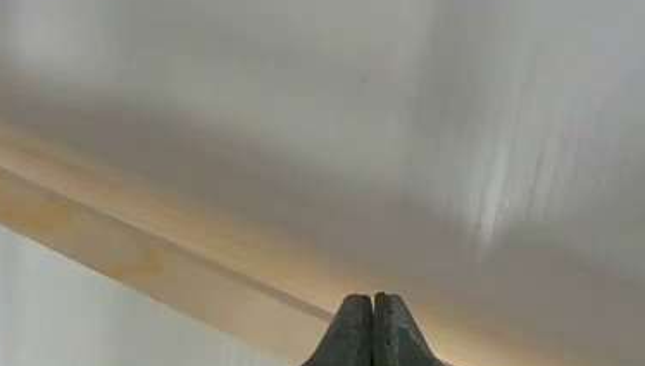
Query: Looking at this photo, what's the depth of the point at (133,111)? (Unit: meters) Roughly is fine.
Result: 0.24 meters
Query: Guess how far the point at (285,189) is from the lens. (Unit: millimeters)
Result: 210 millimeters
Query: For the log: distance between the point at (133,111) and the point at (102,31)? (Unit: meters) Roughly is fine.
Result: 0.03 meters
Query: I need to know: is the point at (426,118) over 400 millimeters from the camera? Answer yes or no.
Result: no
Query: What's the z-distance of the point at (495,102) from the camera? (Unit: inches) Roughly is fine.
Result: 7 inches
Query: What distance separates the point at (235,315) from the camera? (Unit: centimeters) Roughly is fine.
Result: 18 centimeters
